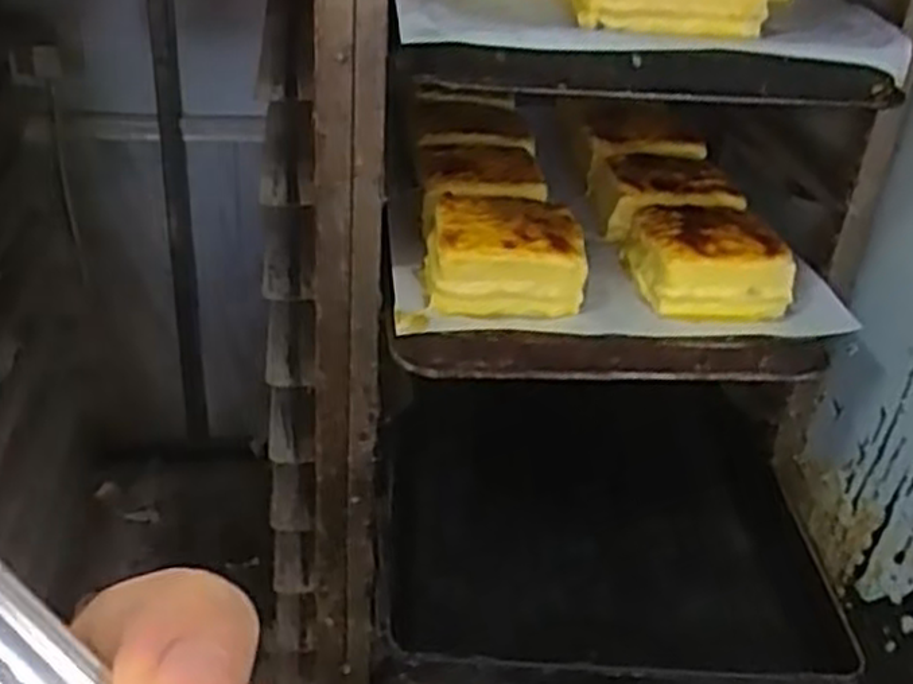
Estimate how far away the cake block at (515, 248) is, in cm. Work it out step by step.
Edges: (423, 259), (587, 259)
Physical size ≈ 14.3 cm
Apparent size = 587 - 423 = 164 px
Focal length ≈ 960 px
Distance = focal length × physical size / apparent size = 960 × 14.3 / 164 = 83.7 cm
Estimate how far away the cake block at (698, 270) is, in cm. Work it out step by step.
Edges: (622, 260), (795, 266)
Physical size ≈ 15.6 cm
Apparent size = √((795 - 622)² + (266 - 260)²) = 173 px
Distance = focal length × physical size / apparent size = 960 × 15.6 / 173 = 86.6 cm
